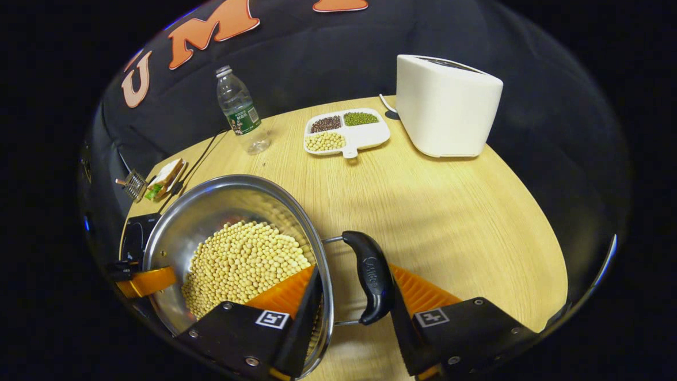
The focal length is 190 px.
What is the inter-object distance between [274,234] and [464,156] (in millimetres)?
315

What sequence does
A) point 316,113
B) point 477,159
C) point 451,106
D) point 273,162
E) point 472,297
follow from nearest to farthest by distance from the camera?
point 472,297
point 451,106
point 477,159
point 273,162
point 316,113

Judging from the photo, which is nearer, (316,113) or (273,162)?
(273,162)

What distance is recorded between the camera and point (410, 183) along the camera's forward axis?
236mm

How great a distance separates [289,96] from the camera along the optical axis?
0.511m

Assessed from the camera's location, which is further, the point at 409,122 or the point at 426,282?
the point at 409,122

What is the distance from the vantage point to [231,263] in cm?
18.2

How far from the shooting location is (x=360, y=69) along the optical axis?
455mm

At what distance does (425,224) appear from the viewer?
7.53 inches

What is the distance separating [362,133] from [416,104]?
118mm

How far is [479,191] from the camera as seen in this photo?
0.202m

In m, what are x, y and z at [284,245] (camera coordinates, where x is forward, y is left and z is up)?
(0.189, 0.060, -0.068)

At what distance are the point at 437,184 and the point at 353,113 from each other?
10.50 inches

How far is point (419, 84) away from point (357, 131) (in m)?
0.153

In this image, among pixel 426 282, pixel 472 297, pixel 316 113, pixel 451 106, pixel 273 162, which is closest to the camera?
pixel 426 282

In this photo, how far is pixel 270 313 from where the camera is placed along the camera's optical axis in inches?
2.57

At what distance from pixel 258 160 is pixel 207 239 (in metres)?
0.205

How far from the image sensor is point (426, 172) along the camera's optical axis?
245 millimetres

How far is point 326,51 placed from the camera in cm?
39.5

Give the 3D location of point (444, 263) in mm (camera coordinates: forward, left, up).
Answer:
(154, -109, -88)

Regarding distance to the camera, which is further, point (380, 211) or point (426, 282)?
point (380, 211)

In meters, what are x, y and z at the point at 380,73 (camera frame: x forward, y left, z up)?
(0.470, -0.127, 0.425)

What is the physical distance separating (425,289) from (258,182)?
0.178m
